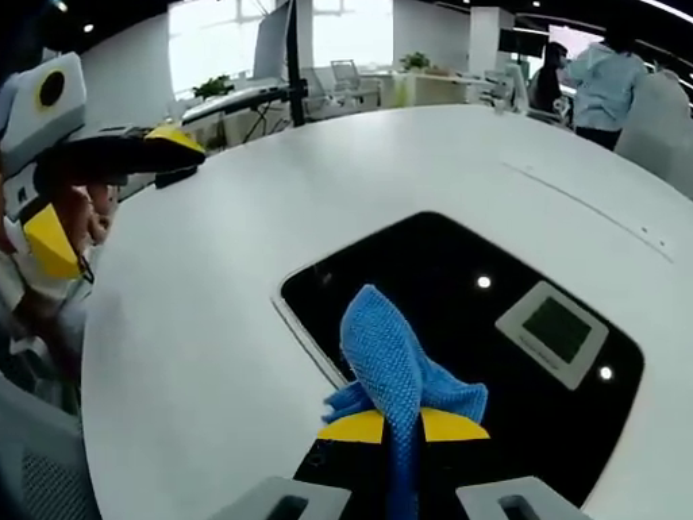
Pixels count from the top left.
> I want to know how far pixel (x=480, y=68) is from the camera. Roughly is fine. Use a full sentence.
The camera is separated from pixel (x=480, y=68) by 4410 mm.
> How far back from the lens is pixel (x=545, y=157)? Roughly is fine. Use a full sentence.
Pixel (x=545, y=157) is at a depth of 412 mm.
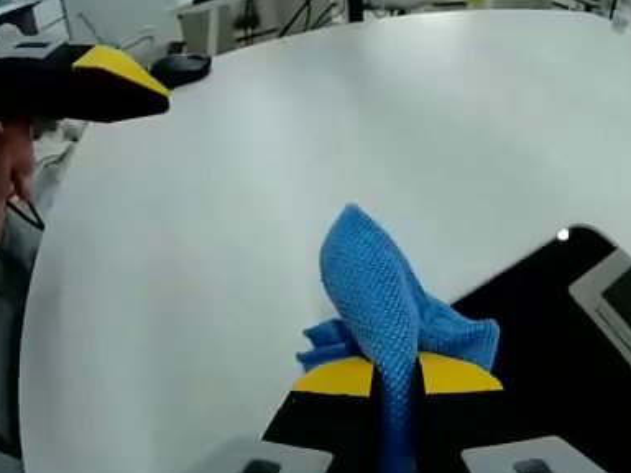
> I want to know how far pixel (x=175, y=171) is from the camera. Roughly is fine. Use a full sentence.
The camera is separated from pixel (x=175, y=171) by 262 mm.
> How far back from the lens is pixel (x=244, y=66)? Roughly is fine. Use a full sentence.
Pixel (x=244, y=66) is at a depth of 411 mm.
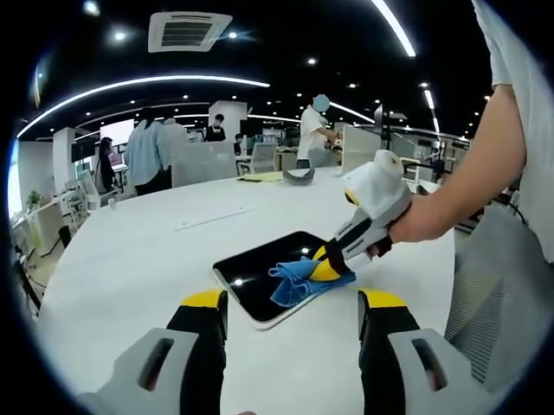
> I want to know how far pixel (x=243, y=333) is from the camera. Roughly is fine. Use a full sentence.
The camera is separated from pixel (x=243, y=333) by 184 mm.
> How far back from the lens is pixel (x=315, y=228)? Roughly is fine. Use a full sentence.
Pixel (x=315, y=228) is at a depth of 466 mm.
